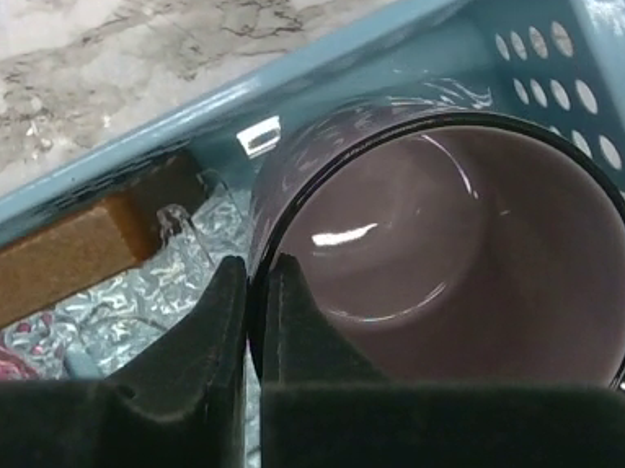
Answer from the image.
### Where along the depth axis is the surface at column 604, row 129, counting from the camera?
0.148 meters

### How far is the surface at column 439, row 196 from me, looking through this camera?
0.213 meters

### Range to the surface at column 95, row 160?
0.146 meters

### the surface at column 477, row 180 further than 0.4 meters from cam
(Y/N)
N

